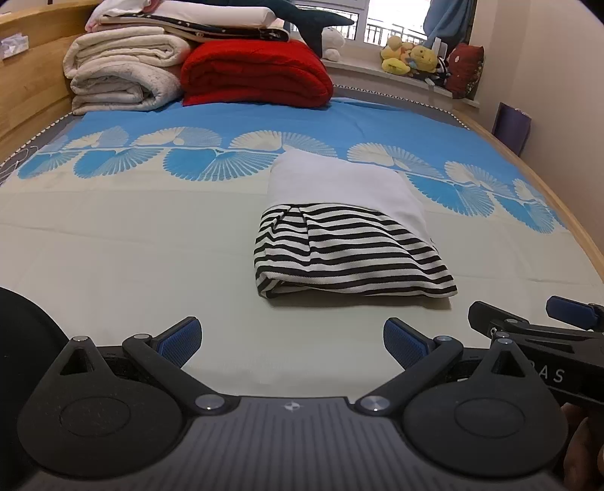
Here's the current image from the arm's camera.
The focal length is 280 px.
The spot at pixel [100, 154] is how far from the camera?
approximately 60.6 cm
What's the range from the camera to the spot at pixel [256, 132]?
approximately 73.7 cm
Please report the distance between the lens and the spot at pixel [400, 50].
approximately 124.9 cm
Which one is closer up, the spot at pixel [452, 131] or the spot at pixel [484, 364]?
the spot at pixel [484, 364]
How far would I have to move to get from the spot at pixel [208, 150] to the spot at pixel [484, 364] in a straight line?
approximately 69.1 cm
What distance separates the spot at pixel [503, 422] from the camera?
approximately 4.2 cm
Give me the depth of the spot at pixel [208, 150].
approximately 63.7 cm
